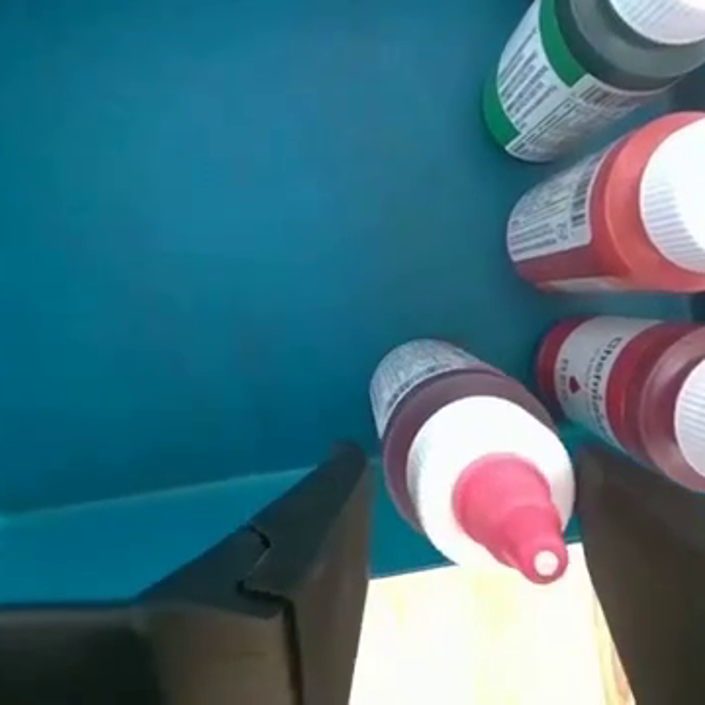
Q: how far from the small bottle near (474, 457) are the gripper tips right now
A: approximately 1.2 cm
